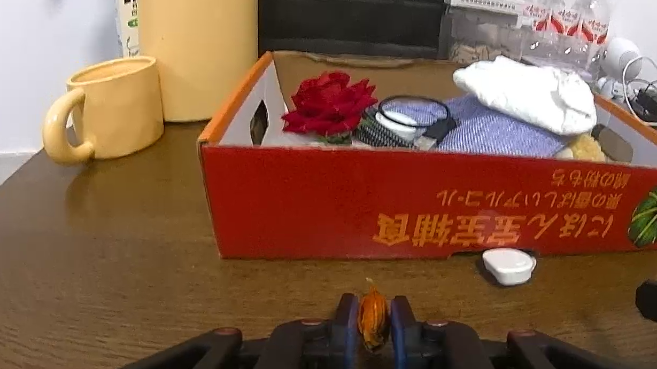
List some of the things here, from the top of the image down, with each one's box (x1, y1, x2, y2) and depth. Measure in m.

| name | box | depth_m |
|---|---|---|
| yellow mug | [42, 56, 164, 164] | 0.291 |
| white cloth | [453, 56, 597, 136] | 0.231 |
| red rose | [282, 72, 377, 136] | 0.237 |
| blue cloth | [385, 95, 570, 158] | 0.247 |
| small white plastic case | [482, 248, 536, 286] | 0.207 |

